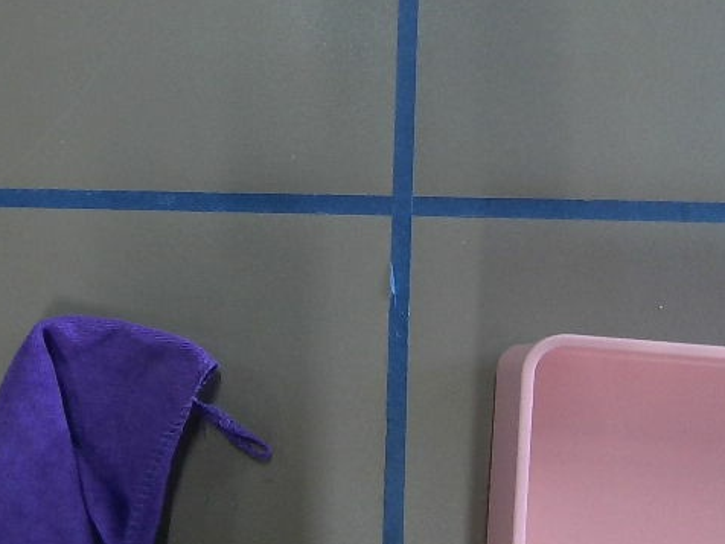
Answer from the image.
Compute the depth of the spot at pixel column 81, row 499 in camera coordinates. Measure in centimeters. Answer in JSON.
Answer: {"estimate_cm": 33.7}
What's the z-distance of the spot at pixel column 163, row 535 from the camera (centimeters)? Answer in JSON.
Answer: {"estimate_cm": 35.4}
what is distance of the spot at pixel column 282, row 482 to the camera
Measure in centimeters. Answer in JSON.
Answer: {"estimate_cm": 35.2}
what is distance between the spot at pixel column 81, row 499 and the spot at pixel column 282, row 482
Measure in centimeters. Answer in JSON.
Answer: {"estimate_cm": 9.8}
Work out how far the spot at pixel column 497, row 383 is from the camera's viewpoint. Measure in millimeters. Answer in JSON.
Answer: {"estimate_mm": 341}
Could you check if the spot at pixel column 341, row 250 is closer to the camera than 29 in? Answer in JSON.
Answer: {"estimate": true}
